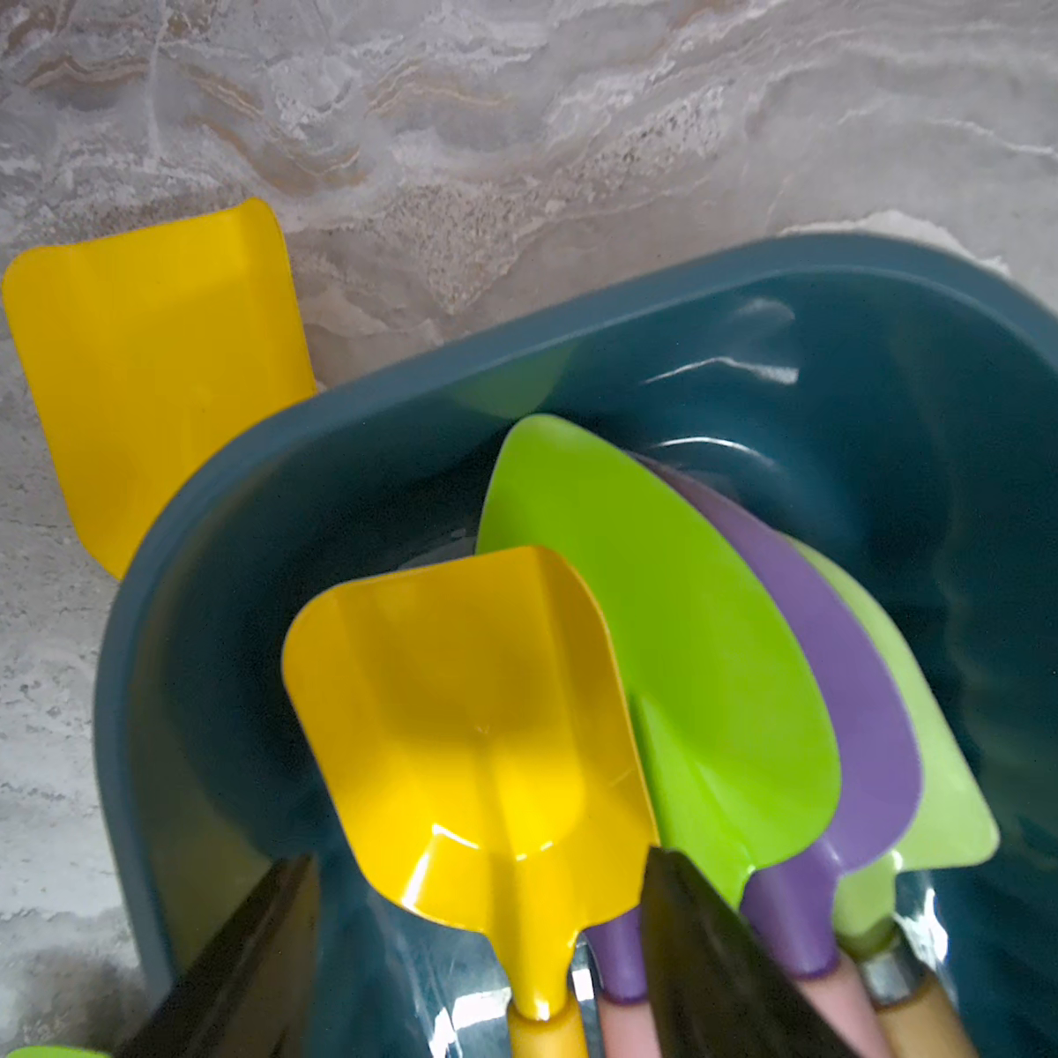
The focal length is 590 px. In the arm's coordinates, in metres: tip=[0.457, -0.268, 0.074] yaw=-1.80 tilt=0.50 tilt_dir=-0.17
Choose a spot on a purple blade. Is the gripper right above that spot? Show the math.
Purple blade: pixel (785, 901)
Where the gripper would land: (486, 760)
Error right in the image ≈ 0.060 m
Error up in the image ≈ -0.017 m
Image right, in the arm's axes = (cos(yaw), sin(yaw)) = (cos(-1.80), sin(-1.80)) = (-0.227, -0.974)
Image up, in the arm's axes = (-sin(yaw), cos(yaw)) = (0.974, -0.227)
Move = error right * image right + error up * image up = 0.060 * (-0.227, -0.974) + (-0.017) * (0.974, -0.227) = (-0.030, -0.055) m
New position = tip + move = (0.457, -0.268) + (-0.030, -0.055) = (0.427, -0.323) m
Distance to move = sqrt((-0.030)^2 + (-0.055)^2) = 0.063 m
Lined up (within 0.02 m)? 0.063 >= 0.02, so no
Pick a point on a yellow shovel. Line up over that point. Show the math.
Yellow shovel: pixel (155, 317)
Where the gripper would land: (486, 760)
Error right in the image ≈ -0.077 m
Error up in the image ≈ 0.102 m
Image right, in the arm's axes = (cos(yaw), sin(yaw)) = (cos(-1.80), sin(-1.80)) = (-0.227, -0.974)
Image up, in the arm's axes = (-sin(yaw), cos(yaw)) = (0.974, -0.227)
Move = error right * image right + error up * image up = -0.077 * (-0.227, -0.974) + 0.102 * (0.974, -0.227) = (0.117, 0.052) m
New position = tip + move = (0.457, -0.268) + (0.117, 0.052) = (0.574, -0.216) m
Distance to move = sqrt(0.117^2 + 0.052^2) = 0.128 m
Lined up already (within 0.02 m)? 0.128 >= 0.02, so no
